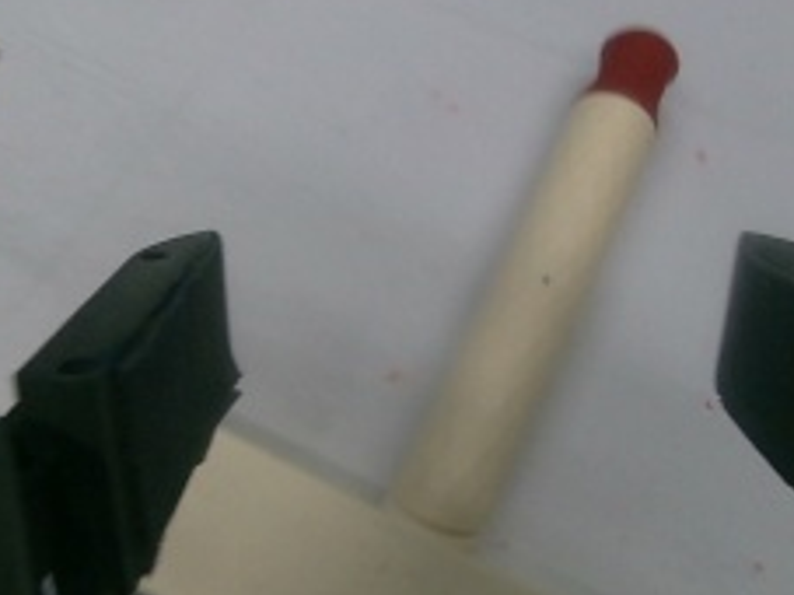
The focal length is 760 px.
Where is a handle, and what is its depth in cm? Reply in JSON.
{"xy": [459, 460], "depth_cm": 16.3}
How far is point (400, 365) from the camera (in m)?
0.175
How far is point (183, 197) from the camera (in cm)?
19.0
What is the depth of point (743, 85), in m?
0.225
